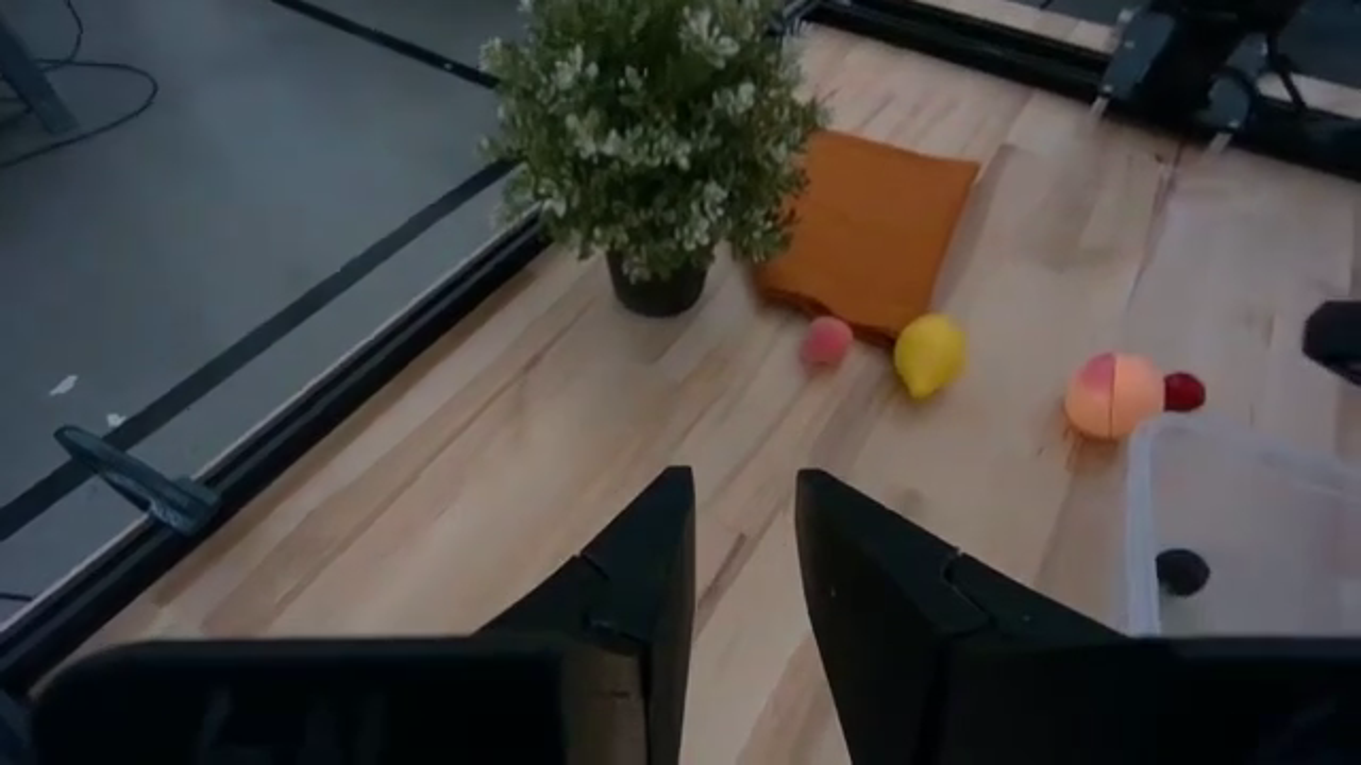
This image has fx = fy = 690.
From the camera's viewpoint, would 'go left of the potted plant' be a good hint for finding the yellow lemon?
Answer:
No
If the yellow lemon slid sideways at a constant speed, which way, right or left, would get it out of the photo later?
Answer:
Left
